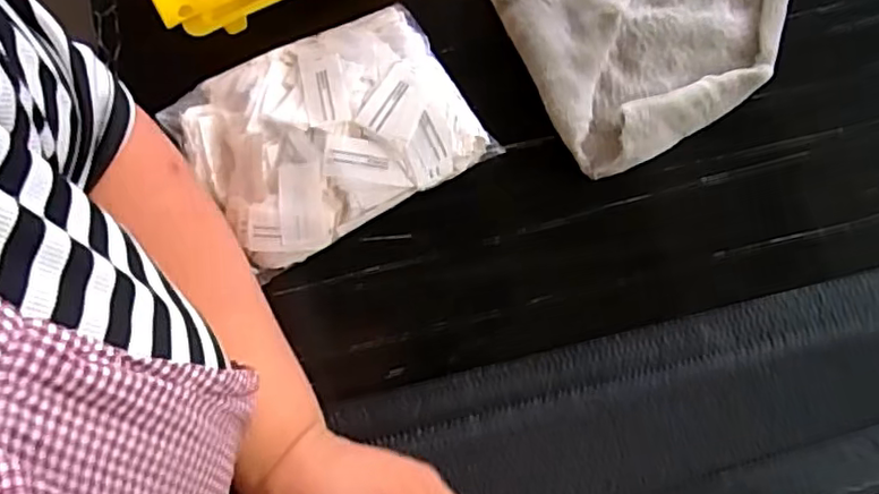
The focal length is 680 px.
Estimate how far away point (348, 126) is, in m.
0.410
